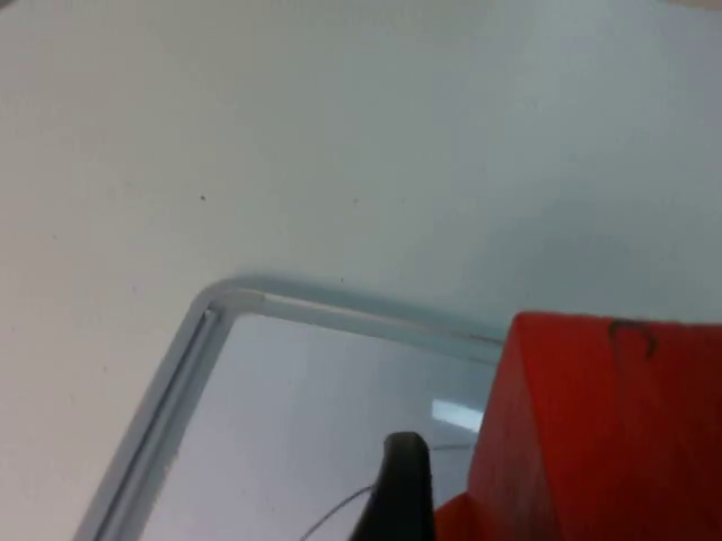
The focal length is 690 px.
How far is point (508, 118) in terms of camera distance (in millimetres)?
415

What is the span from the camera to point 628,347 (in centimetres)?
12.8

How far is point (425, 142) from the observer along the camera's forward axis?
39.0 cm

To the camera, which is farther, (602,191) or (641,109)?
(641,109)

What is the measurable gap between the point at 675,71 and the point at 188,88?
0.324 meters

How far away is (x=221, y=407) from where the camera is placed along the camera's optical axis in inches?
9.49

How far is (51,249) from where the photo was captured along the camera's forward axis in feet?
0.995

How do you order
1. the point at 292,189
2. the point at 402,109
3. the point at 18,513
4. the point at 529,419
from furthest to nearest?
1. the point at 402,109
2. the point at 292,189
3. the point at 18,513
4. the point at 529,419

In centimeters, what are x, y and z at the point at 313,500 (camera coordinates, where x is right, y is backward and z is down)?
(-1.6, -21.7, 6.8)

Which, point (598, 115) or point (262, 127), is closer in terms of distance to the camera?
point (262, 127)

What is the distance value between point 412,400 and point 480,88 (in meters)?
0.262

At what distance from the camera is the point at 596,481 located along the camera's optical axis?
0.352 feet

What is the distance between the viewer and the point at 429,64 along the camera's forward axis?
464 mm

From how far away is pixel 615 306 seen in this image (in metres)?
0.298

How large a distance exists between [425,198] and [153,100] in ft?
0.577

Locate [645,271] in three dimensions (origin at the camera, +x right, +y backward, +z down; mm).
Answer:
(128, -317, -5)

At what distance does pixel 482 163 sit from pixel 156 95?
0.640ft

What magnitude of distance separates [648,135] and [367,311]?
229 mm

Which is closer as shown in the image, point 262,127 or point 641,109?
point 262,127

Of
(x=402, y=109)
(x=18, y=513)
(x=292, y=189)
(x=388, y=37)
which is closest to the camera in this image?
(x=18, y=513)

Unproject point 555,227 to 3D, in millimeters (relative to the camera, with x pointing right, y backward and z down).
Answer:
(93, -338, -27)

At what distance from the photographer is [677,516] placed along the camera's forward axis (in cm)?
10.3

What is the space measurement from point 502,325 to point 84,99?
277 mm
